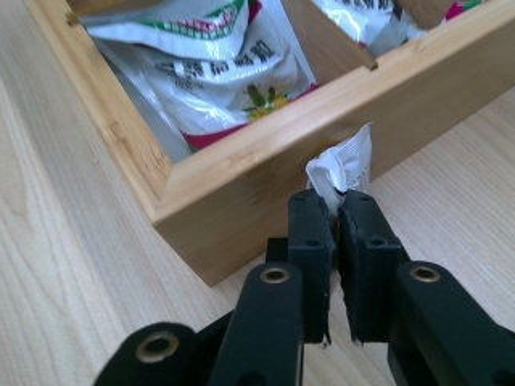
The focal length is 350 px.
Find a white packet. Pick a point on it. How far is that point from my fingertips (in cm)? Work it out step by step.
Where the fingertips would meet: pixel (328, 213), depth: about 11.2 cm
White packet: pixel (205, 37), depth: about 12.5 cm
Forward = object depth - fingertip depth = 12.5 - 11.2 = 1.3 cm
Right of the fingertips: about -4.3 cm
Down from the fingertips: about -6.2 cm
Straight-line distance = sqrt(forward^2 + right^2 + down^2) = sqrt(1.3^2 + (-4.3)^2 + (-6.2)^2) = 7.7 cm
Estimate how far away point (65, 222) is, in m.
0.161
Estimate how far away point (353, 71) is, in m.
0.109
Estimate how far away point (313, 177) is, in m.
0.095
